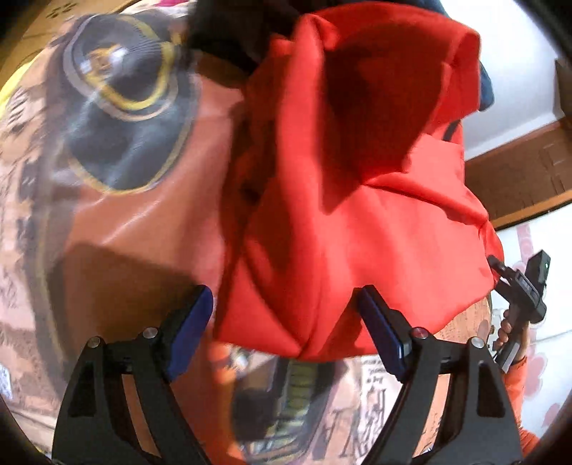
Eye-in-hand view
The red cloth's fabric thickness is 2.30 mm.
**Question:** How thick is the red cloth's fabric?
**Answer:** The red cloth's fabric is 2.30 mm thick.

**Question:** closer to camera: the spot at pixel (x=247, y=195) or the printed bedspread at (x=118, y=222)?
**Answer:** The printed bedspread at (x=118, y=222).

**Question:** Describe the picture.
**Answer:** Black gripper fingers reach toward a bright red cloth on a printed fabric, while another black gripper holds the cloth's edge at the right.

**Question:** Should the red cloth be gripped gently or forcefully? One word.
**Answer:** Gently

**Question:** Let me know the depth of the large red garment at (x=358, y=215).
**Answer:** 118mm.

**Question:** depth from camera for the spot at pixel (x=338, y=241)
**Answer:** 112mm.

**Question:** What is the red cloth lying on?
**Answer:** A patterned, printed fabric

